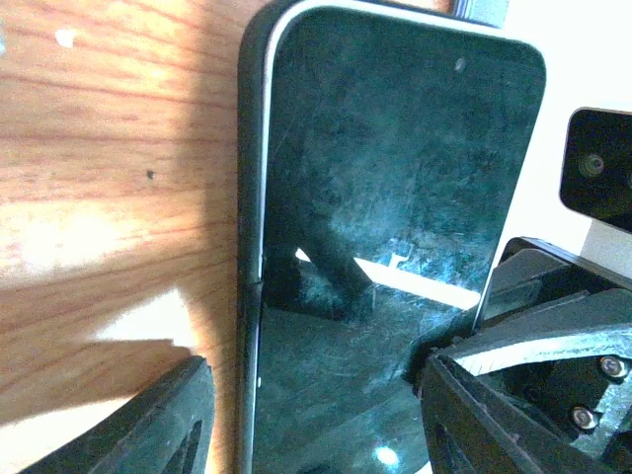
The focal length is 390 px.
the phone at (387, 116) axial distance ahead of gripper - 1.5 centimetres
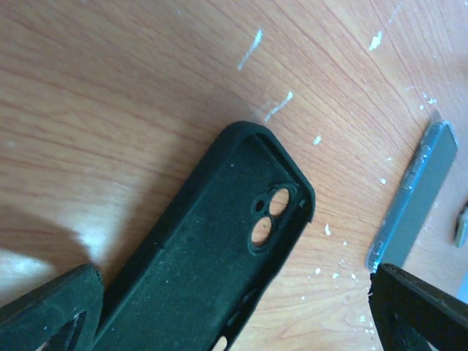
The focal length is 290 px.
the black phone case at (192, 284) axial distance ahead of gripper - 2.1 centimetres
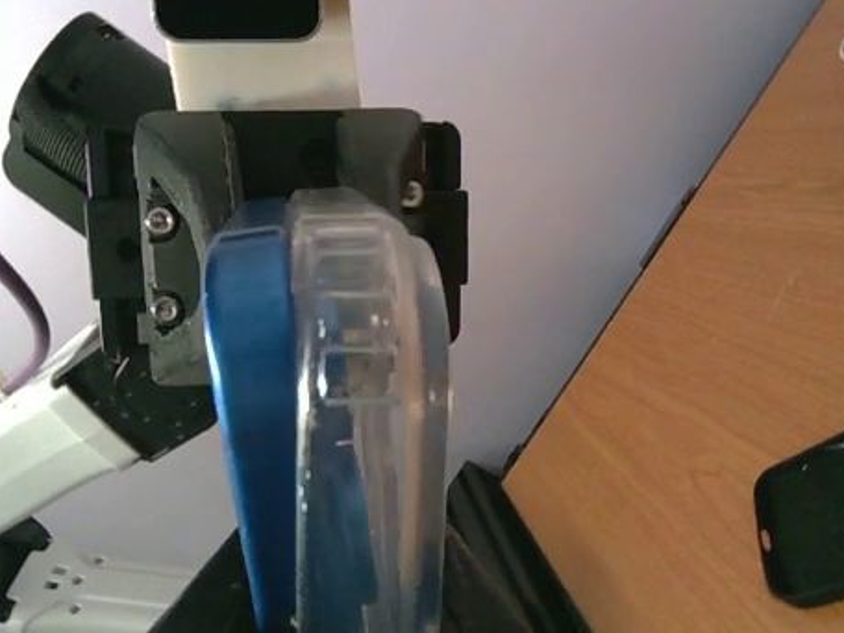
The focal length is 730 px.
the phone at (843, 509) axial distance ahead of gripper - 18.8 centimetres
